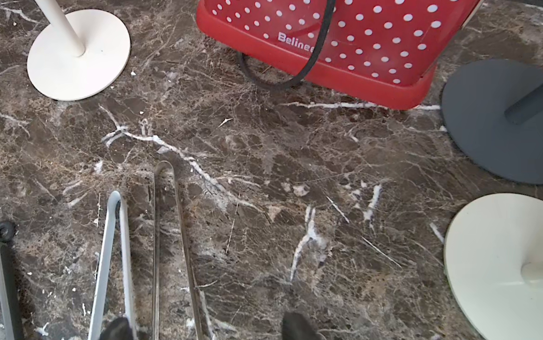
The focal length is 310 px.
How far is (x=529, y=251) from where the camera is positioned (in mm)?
341

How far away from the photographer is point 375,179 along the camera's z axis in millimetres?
352

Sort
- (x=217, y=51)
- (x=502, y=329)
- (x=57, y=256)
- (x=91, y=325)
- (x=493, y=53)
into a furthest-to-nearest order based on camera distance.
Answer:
(x=493, y=53) > (x=217, y=51) > (x=502, y=329) > (x=57, y=256) > (x=91, y=325)

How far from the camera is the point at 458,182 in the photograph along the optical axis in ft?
1.187

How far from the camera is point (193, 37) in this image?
1.292 ft

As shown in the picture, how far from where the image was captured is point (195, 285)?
0.294 metres

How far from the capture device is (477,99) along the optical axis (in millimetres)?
394

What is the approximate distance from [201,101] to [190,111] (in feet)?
0.059

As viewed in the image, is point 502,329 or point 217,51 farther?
point 217,51

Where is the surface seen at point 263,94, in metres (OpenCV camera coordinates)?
(-0.012, -0.084, 0.373)

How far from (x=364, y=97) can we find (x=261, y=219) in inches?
6.56

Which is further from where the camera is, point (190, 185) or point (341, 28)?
point (190, 185)

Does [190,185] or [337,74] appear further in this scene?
[337,74]

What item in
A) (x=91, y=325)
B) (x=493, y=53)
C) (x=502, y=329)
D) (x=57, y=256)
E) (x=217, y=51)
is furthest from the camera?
(x=493, y=53)

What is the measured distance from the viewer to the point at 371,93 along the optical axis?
35.9 cm

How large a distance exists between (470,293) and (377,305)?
0.080 meters

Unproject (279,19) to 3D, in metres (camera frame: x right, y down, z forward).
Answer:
(0.006, -0.143, 0.321)

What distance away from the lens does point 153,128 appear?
1.127ft

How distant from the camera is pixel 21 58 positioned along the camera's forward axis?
0.356 metres

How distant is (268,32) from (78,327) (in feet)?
1.107

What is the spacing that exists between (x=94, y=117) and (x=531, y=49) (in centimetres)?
52.1

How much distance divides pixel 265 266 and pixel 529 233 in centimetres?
24.4

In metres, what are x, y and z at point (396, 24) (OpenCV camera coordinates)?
(0.100, -0.115, 0.285)
